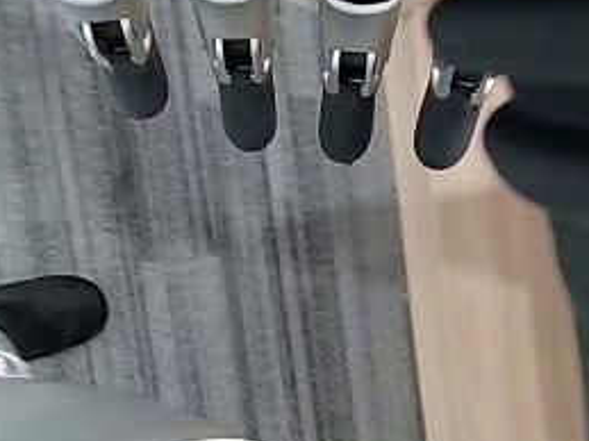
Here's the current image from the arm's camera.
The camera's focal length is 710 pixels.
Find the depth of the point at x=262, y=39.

Looks like 6.7 inches.

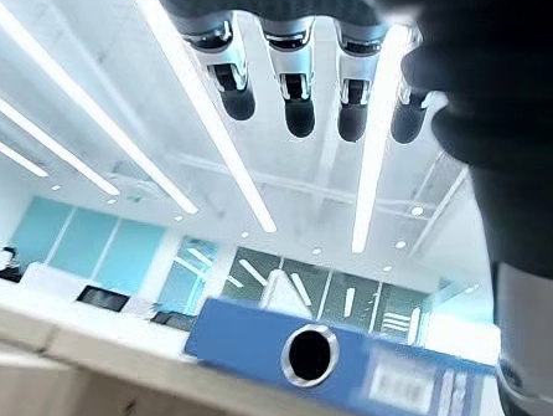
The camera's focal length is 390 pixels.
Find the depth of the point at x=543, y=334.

Looks like 2.7 inches.

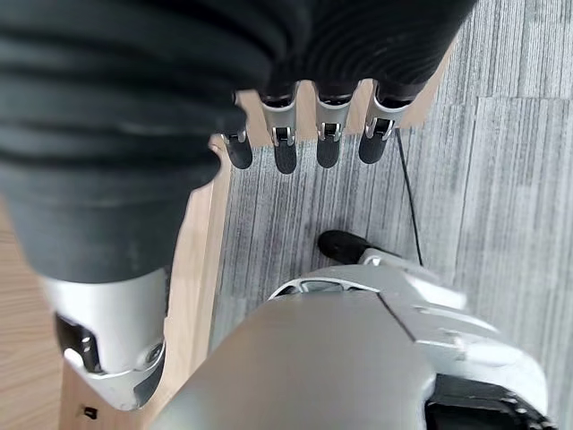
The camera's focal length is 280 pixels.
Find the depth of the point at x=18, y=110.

Looks like 1.6 inches.

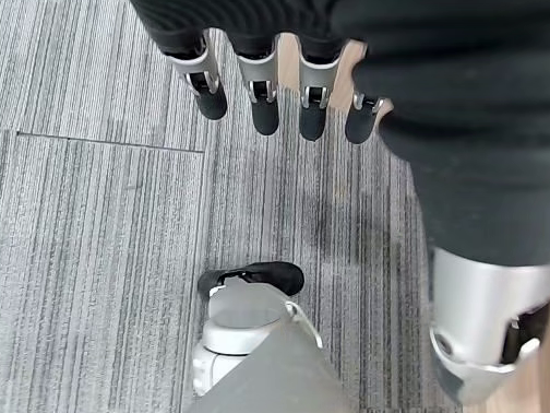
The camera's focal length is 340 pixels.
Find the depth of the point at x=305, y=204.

Looks like 25.1 inches.

